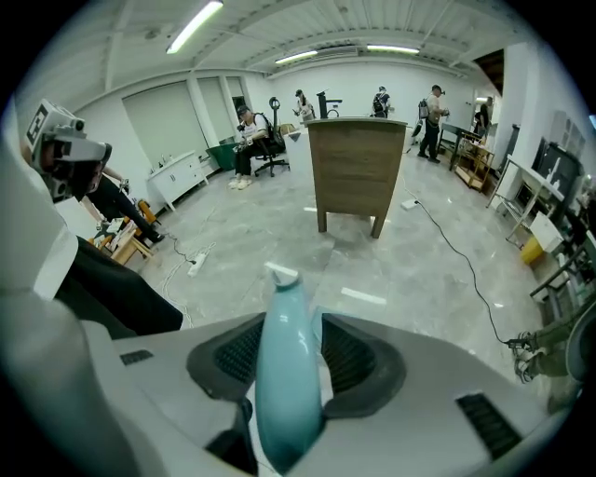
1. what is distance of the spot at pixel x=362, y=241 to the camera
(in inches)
The depth is 37.9 in.
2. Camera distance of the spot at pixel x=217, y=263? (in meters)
About 1.053 m.
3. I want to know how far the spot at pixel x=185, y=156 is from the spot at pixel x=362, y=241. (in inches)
Estimated: 127.5 in.
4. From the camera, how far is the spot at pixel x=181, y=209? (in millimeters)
Estimated at 2016 mm.
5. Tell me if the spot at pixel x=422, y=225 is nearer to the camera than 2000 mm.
Yes.
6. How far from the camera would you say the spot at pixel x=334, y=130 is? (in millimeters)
542 mm.
